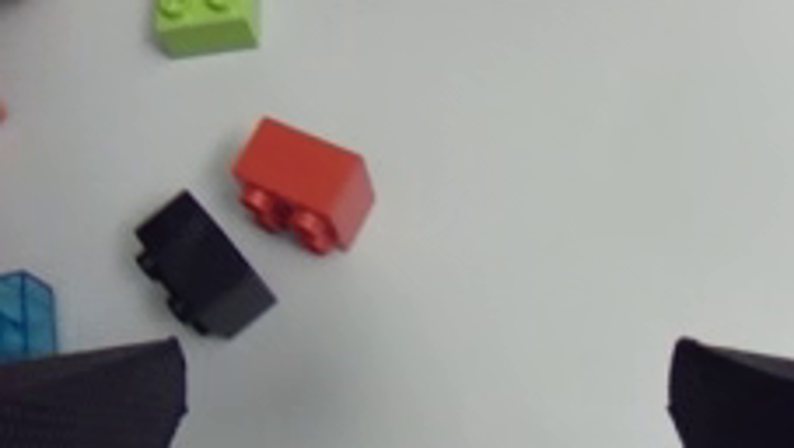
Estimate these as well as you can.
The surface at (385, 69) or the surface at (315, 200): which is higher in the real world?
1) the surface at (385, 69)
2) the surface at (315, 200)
2) the surface at (315, 200)
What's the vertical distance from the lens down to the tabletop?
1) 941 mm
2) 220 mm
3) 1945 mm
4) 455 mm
2) 220 mm
